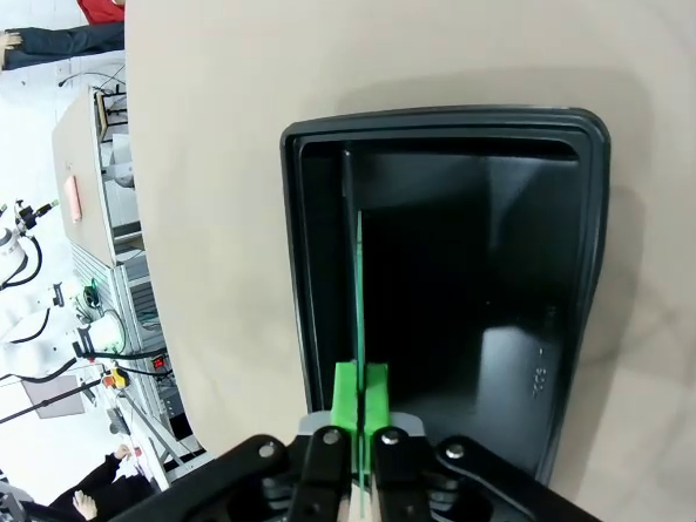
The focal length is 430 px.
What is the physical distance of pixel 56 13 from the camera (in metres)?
2.009

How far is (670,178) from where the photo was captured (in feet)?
0.343

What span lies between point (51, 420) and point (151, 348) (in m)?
1.714

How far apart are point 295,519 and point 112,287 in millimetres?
1448

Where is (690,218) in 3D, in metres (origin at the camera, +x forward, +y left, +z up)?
(0.102, -0.110, 0.015)

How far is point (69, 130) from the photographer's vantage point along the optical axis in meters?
1.370

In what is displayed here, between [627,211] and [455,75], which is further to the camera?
[455,75]

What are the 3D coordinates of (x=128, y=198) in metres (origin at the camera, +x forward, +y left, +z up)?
(2.648, 1.537, 0.443)

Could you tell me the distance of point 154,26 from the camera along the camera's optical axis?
12.73 inches

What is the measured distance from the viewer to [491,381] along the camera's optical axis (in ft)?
0.561

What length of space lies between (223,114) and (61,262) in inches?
100.64

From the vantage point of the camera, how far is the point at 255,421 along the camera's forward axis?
358 mm

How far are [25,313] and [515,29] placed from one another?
7.969 ft

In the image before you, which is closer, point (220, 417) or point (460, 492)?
point (460, 492)

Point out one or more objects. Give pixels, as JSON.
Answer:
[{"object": "BCB", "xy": [359, 309]}]

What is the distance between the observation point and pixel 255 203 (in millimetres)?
266

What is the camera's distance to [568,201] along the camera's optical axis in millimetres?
130

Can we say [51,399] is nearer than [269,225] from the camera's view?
No
